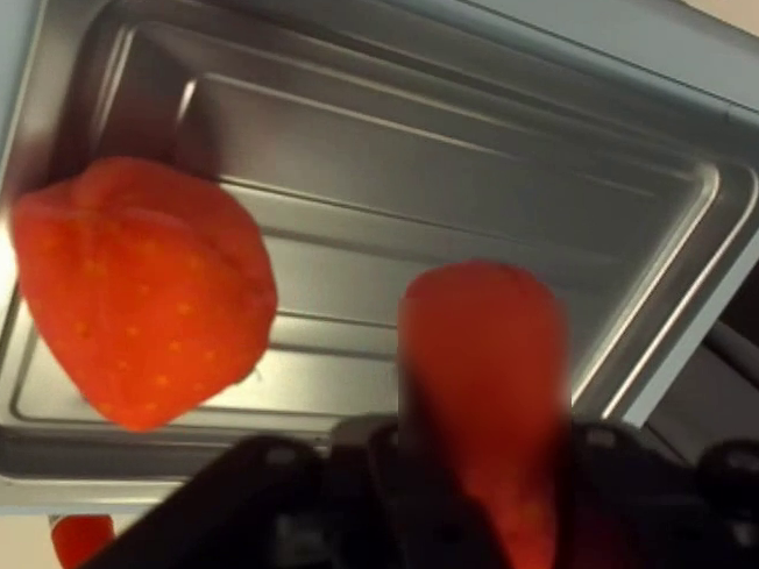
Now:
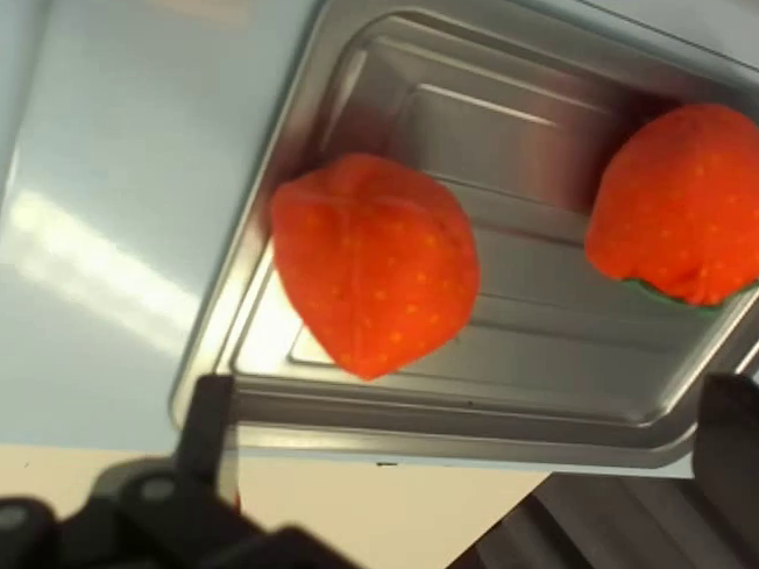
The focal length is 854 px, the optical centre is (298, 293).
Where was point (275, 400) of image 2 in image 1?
[74, 446]
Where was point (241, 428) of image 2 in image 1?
[34, 485]
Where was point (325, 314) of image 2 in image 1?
[74, 355]
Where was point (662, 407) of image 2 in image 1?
hidden
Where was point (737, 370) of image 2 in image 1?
[621, 391]
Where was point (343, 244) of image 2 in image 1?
[88, 269]
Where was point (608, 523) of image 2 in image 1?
hidden
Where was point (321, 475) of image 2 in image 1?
hidden
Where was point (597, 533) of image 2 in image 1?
hidden
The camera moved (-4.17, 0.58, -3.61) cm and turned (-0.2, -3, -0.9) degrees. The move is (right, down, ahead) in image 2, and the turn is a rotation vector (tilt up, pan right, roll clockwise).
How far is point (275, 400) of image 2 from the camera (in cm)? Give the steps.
Match in image 1: (74, 446)
Lens distortion: small
Without the rotation = (74, 446) rotated by (0.2, 3, 0.9) degrees = (119, 438)
Shift in x = 119 - 275 = -156 px
Pixels from centre = 119 - 298 = -179 px
Depth = (focal length · move right - pixels from centre · move ahead) / shift = (854 · (-4.17) - (-179) · (-3.61)) / (-156) = (-3561.18 - 646.19) / (-156) = -4207.37 / (-156) = 27.0 cm
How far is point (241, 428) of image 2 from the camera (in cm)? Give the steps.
Match in image 1: (34, 485)
Lens distortion: small
Without the rotation = (34, 485) rotated by (0.2, 3, 0.9) degrees = (80, 475)
Shift in x = 80 - 241 = -161 px
Pixels from centre = 80 - 298 = -218 px
Depth = (focal length · move right - pixels from centre · move ahead) / shift = (854 · (-4.17) - (-218) · (-3.61)) / (-161) = (-3561.18 - 786.98) / (-161) = -4348.16 / (-161) = 27.0 cm
